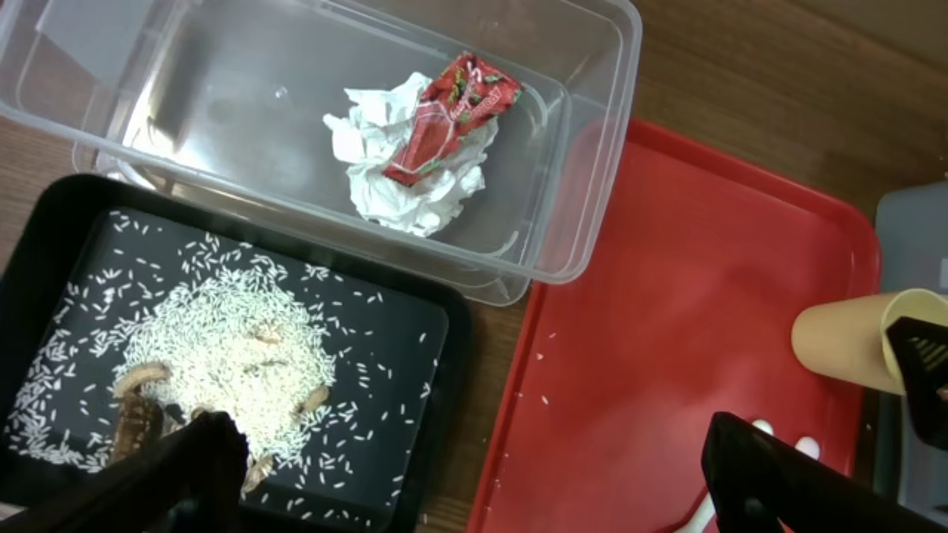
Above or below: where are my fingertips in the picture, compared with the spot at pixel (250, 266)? The fingertips appear below the spot at pixel (250, 266) in the picture.
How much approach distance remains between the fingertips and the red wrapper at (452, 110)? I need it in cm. Estimated 28.1 cm.
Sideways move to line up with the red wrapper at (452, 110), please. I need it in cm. Just about 1.5 cm to the left.
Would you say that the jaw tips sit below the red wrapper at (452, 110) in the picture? Yes.
